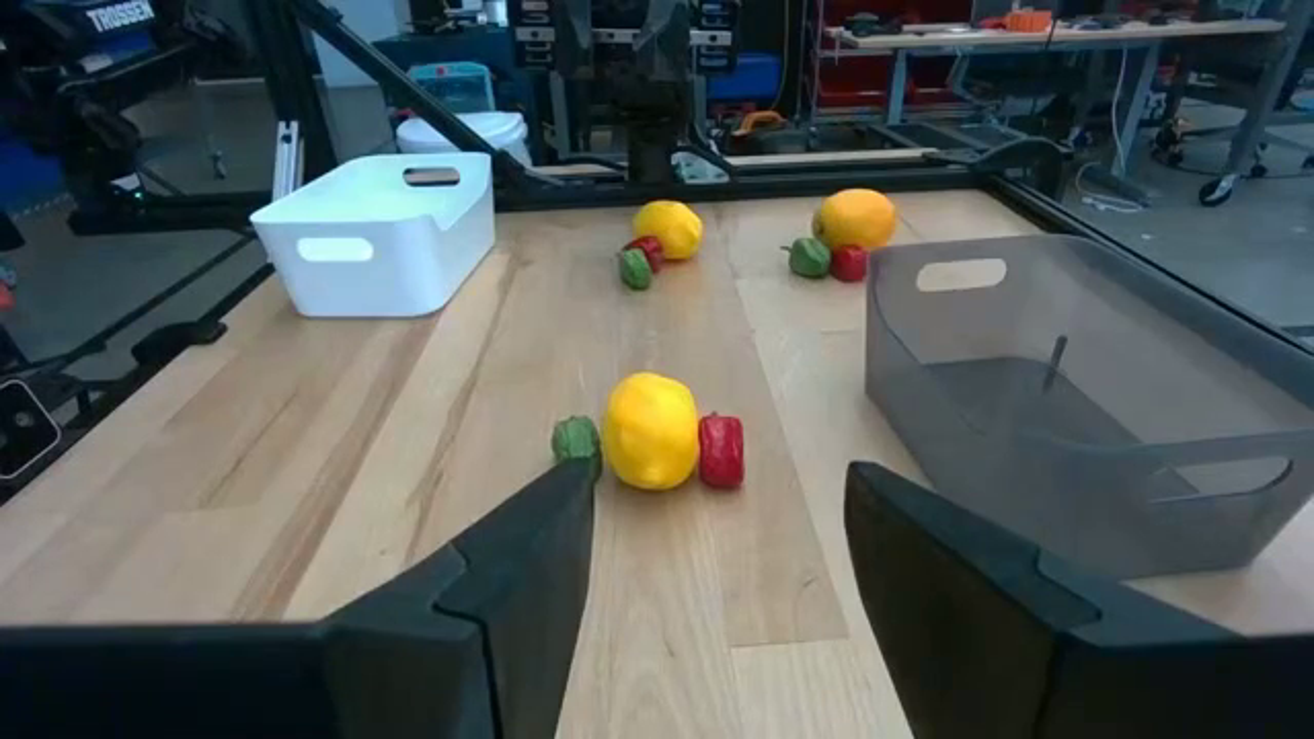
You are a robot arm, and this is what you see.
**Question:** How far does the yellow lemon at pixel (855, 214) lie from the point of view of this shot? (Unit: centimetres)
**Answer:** 54.8cm

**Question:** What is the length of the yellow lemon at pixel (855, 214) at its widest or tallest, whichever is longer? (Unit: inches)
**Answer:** 2.7in

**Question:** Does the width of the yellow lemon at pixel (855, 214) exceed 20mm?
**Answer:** yes

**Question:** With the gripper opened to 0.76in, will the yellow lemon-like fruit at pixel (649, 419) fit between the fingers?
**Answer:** no

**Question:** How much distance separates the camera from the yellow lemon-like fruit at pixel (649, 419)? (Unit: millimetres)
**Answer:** 315mm

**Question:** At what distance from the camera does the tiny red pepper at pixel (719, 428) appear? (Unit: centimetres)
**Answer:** 33.8cm

